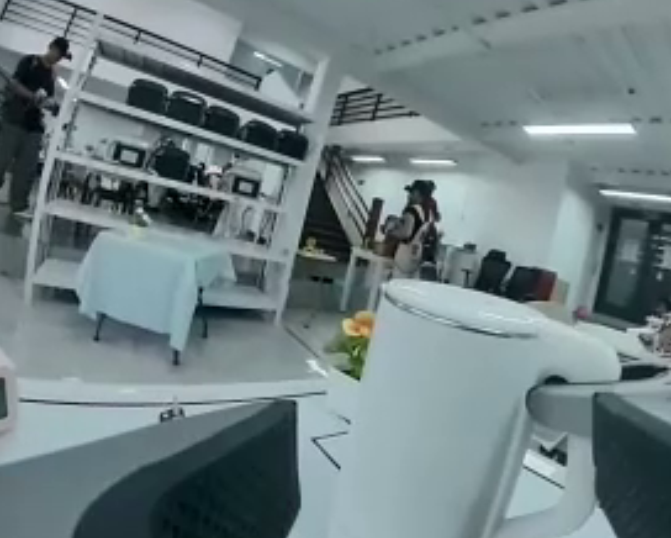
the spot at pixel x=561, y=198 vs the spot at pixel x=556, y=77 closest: spot at pixel x=556, y=77
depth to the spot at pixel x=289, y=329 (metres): 3.32
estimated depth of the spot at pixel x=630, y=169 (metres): 3.81
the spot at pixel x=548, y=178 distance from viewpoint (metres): 4.09
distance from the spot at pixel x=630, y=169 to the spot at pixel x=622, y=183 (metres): 0.24
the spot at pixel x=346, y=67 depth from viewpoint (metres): 3.60
